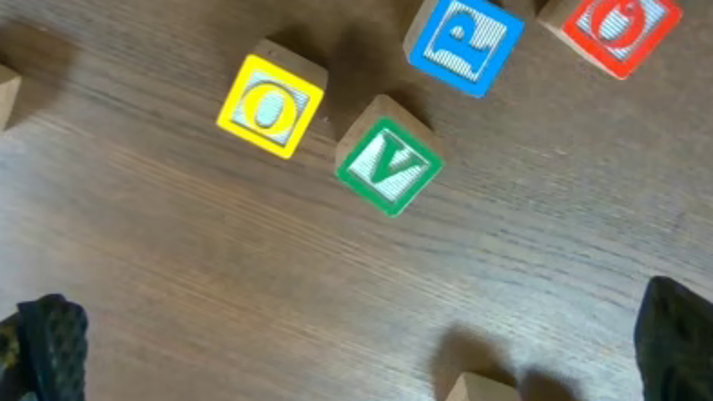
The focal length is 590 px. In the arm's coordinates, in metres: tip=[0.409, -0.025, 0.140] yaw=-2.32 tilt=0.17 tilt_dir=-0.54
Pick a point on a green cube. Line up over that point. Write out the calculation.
Green cube: pixel (390, 162)
Going straight down, the gripper lands at: (353, 95)
Gap right in the image ≈ 0.015 m
Gap up in the image ≈ -0.018 m
Image right, in the arm's axes = (cos(yaw), sin(yaw)) = (cos(-2.32), sin(-2.32)) = (-0.681, -0.732)
Image up, in the arm's axes = (-sin(yaw), cos(yaw)) = (0.732, -0.681)
Move = gap right × image right + gap up × image up = 0.015 × (-0.681, -0.732) + (-0.018) × (0.732, -0.681) = (-0.023, 0.001) m
Goal = tip + move = (0.409, -0.025) + (-0.023, 0.001) = (0.386, -0.024) m
Length of the move = √((-0.023)² + 0.001²) = 0.023 m
Lined up already (within 0.02 m)? 0.023 ≥ 0.02, so no
